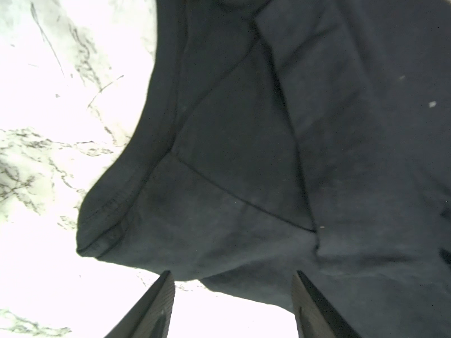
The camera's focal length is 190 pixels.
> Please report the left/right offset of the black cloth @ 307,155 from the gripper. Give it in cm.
right 5.1 centimeters
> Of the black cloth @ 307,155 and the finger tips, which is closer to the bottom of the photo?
the finger tips
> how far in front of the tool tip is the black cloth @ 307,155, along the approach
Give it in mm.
53 millimeters
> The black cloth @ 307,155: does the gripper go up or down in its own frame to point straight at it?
up
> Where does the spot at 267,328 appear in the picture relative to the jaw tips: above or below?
below
